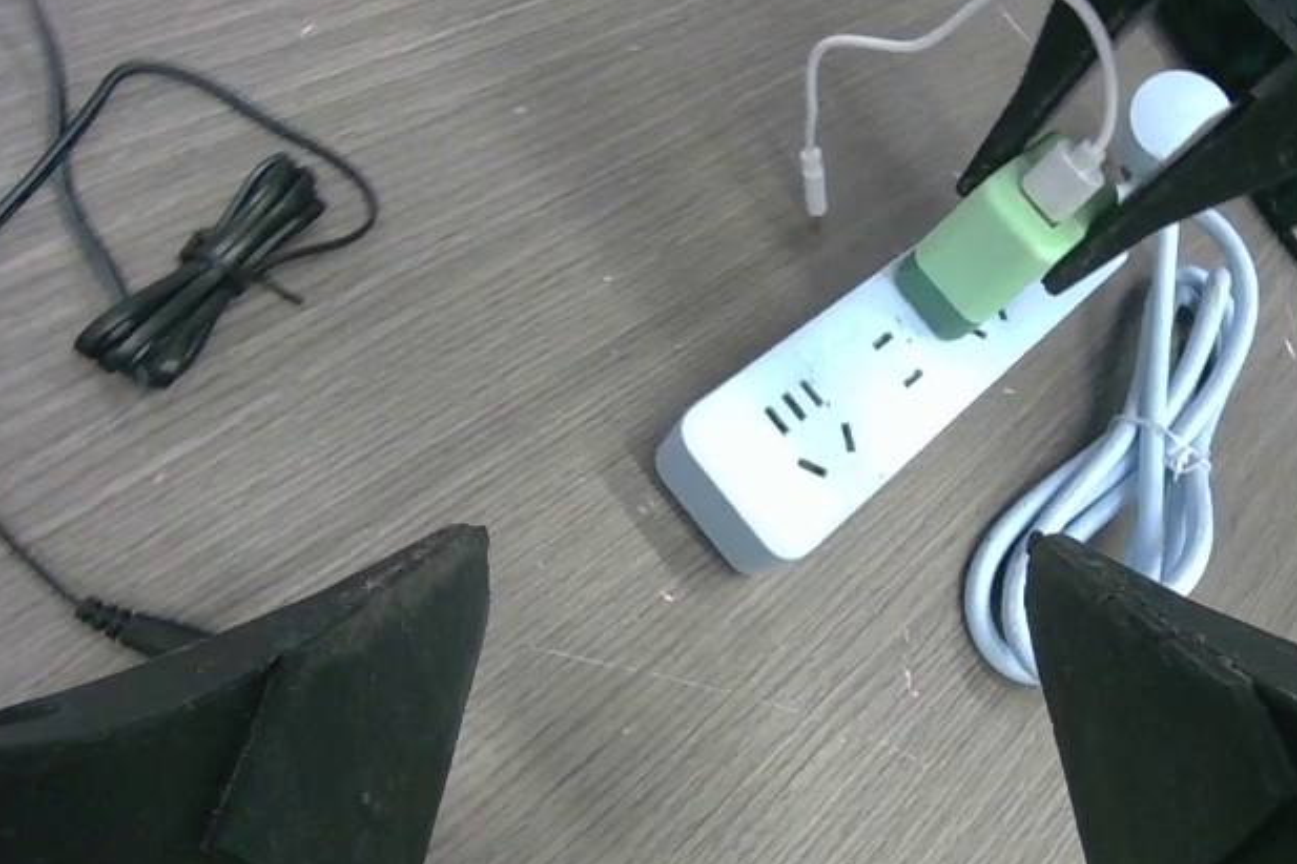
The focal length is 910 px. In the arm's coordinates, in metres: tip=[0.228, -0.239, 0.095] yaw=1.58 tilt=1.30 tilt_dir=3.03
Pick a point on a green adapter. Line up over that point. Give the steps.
Green adapter: at (991, 249)
Where the gripper would land: (626, 639)
Error right in the picture ≈ 0.067 m
Error up in the picture ≈ 0.086 m
Picture right, in the arm's axes = (cos(yaw), sin(yaw)) = (cos(1.58), sin(1.58)) = (-0.009, 1.000)
Picture up, in the arm's axes = (-sin(yaw), cos(yaw)) = (-1.000, -0.009)
Move = error right × picture right + error up × picture up = 0.067 × (-0.009, 1.000) + 0.086 × (-1.000, -0.009) = (-0.087, 0.066) m
New position = tip + move = (0.228, -0.239) + (-0.087, 0.066) = (0.141, -0.173) m
Length of the move = √((-0.087)² + 0.066²) = 0.109 m
Lined up already (within 0.02 m)? 0.109 ≥ 0.02, so no
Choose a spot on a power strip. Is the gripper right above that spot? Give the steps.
Power strip: at (793, 442)
Where the gripper would land: (626, 639)
Error right in the picture ≈ 0.030 m
Error up in the picture ≈ 0.044 m
Picture right, in the arm's axes = (cos(yaw), sin(yaw)) = (cos(1.58), sin(1.58)) = (-0.009, 1.000)
Picture up, in the arm's axes = (-sin(yaw), cos(yaw)) = (-1.000, -0.009)
Move = error right × picture right + error up × picture up = 0.030 × (-0.009, 1.000) + 0.044 × (-1.000, -0.009) = (-0.044, 0.030) m
New position = tip + move = (0.228, -0.239) + (-0.044, 0.030) = (0.184, -0.209) m
Length of the move = √((-0.044)² + 0.030²) = 0.053 m
Lined up (within 0.02 m)? 0.053 ≥ 0.02, so no
